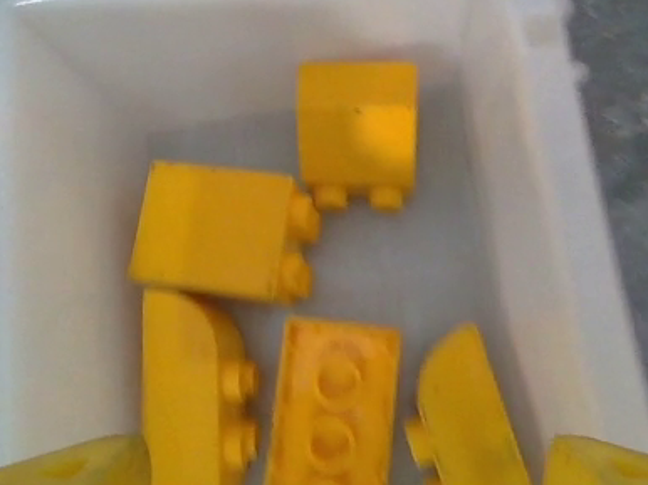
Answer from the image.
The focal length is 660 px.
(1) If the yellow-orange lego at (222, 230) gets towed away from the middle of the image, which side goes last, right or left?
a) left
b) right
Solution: b
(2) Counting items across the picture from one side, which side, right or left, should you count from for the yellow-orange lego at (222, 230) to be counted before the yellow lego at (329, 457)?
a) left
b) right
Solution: a
